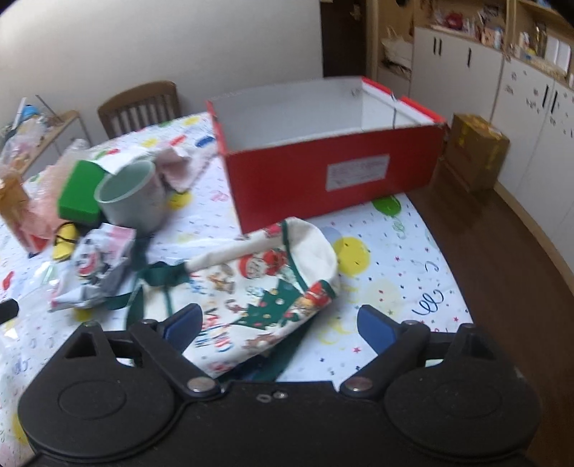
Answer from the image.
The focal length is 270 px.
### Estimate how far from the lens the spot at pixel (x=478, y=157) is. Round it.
About 123 cm

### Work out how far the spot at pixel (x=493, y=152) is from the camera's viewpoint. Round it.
About 118 cm

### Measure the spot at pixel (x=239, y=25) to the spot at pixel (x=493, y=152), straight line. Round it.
About 157 cm

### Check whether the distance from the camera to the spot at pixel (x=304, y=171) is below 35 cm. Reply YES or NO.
YES

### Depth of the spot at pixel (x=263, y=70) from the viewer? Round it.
About 109 cm

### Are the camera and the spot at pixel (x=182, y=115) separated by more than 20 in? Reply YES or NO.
YES

